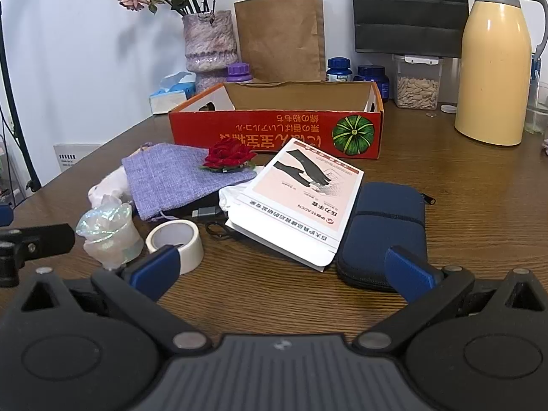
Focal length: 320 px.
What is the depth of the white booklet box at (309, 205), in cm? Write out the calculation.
Physical size ≈ 9.4 cm
Edge pixels: (254, 178), (347, 223)
Size in the image = √((347 − 254)² + (223 − 178)²) = 103 px
Distance = focal length × physical size / size in the image = 320 × 9.4 / 103 = 29.2 cm
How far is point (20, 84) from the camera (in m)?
1.03
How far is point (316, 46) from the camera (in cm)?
67.7
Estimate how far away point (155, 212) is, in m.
0.30
